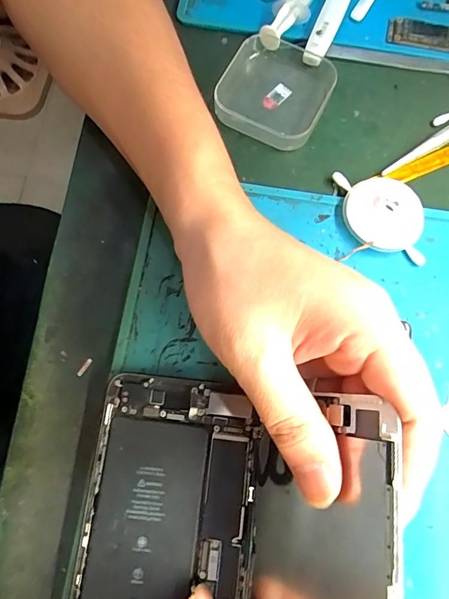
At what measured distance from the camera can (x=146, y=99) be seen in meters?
0.184

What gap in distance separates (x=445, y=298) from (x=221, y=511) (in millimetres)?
160

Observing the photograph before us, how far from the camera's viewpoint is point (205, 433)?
0.645 ft

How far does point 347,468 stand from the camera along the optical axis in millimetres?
148

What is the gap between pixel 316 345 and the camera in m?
0.149

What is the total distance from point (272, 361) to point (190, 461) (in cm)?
7.9

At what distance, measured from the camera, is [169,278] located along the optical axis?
221mm

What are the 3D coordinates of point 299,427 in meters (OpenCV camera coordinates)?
(0.027, 0.046, 0.145)

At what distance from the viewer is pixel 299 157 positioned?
24.3 centimetres

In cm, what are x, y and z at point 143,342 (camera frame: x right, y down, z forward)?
(-4.2, 2.3, 21.2)

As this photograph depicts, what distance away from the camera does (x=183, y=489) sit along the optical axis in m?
0.190

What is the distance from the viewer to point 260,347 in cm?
14.6

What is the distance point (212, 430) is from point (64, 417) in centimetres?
7.6

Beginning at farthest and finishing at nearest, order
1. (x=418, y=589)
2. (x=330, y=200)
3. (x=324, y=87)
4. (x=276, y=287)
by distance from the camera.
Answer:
(x=324, y=87) > (x=330, y=200) > (x=418, y=589) > (x=276, y=287)

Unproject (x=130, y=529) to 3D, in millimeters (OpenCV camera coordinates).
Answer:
(-43, 106, 185)

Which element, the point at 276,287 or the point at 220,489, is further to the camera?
the point at 220,489

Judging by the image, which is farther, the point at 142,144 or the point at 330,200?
the point at 330,200

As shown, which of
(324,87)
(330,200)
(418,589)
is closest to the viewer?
(418,589)

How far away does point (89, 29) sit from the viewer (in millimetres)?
198

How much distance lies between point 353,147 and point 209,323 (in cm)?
16.1

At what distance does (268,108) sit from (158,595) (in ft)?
0.873

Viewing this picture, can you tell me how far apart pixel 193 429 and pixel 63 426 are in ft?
0.219

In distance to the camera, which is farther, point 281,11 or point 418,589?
point 281,11
